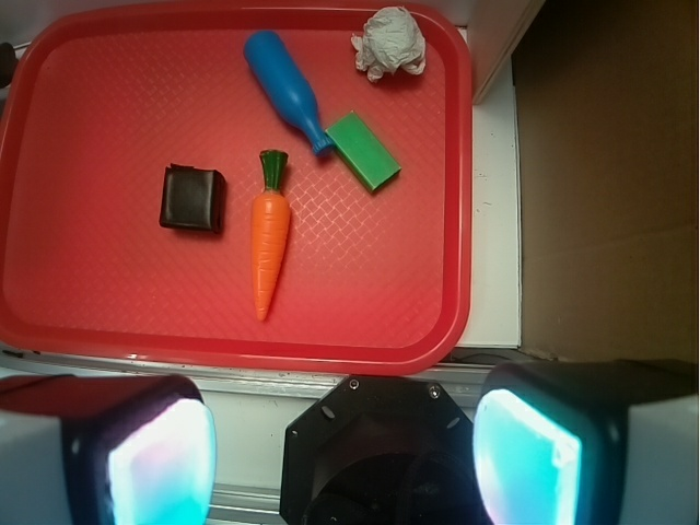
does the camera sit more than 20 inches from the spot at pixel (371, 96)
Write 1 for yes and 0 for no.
0
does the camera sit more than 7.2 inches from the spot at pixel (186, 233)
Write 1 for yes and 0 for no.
1
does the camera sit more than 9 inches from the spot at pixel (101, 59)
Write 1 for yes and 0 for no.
1
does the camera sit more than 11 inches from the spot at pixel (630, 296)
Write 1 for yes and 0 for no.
0
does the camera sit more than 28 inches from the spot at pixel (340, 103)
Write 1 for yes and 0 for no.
0
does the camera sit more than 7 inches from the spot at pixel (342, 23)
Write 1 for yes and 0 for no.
1
